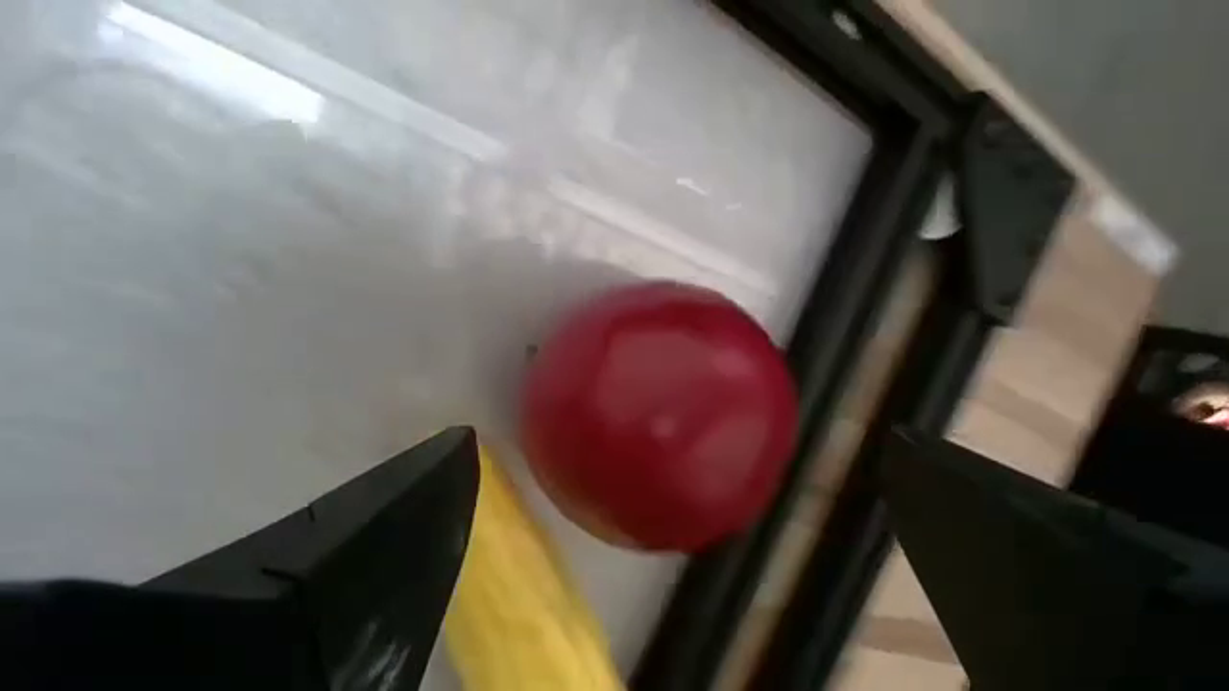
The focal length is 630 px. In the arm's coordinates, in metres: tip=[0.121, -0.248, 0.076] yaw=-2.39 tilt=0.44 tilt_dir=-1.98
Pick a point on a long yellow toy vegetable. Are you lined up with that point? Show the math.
Long yellow toy vegetable: pixel (523, 632)
Where the gripper would land: (619, 413)
Offset right in the picture ≈ -0.018 m
Offset up in the picture ≈ -0.061 m
Picture right, in the arm's axes = (cos(yaw), sin(yaw)) = (cos(-2.39), sin(-2.39)) = (-0.731, -0.683)
Picture up, in the arm's axes = (-sin(yaw), cos(yaw)) = (0.683, -0.731)
Move = offset right * picture right + offset up * picture up = -0.018 * (-0.731, -0.683) + (-0.061) * (0.683, -0.731) = (-0.029, 0.057) m
Goal = tip + move = (0.121, -0.248) + (-0.029, 0.057) = (0.092, -0.191) m
Length of the move = sqrt((-0.029)^2 + 0.057^2) = 0.064 m
Lined up (within 0.02 m)? 0.064 >= 0.02, so no
